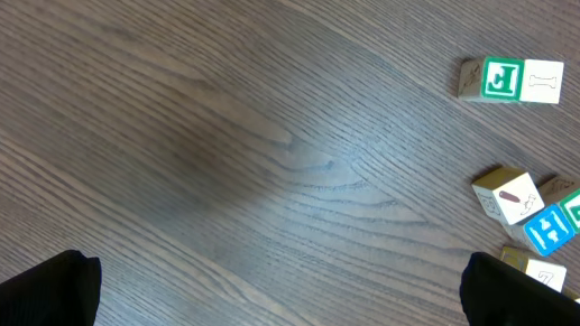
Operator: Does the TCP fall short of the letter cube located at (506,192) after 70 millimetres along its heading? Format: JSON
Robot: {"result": true}
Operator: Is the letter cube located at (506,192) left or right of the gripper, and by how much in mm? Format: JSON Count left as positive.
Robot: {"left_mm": -179}
